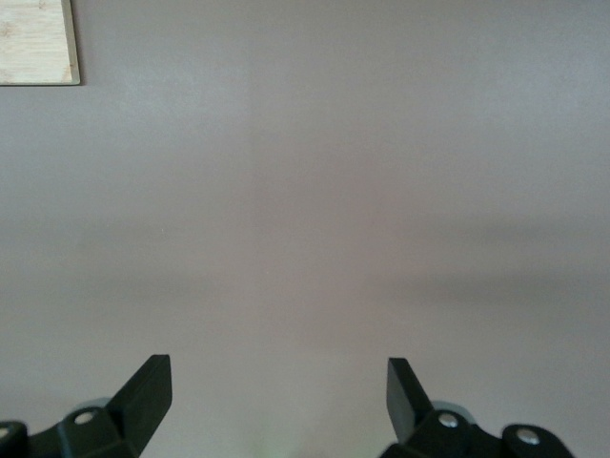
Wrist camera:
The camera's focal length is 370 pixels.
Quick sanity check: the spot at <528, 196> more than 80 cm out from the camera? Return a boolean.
False
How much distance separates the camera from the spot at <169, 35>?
48.1 cm.
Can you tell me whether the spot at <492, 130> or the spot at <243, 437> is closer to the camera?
The spot at <492, 130>.
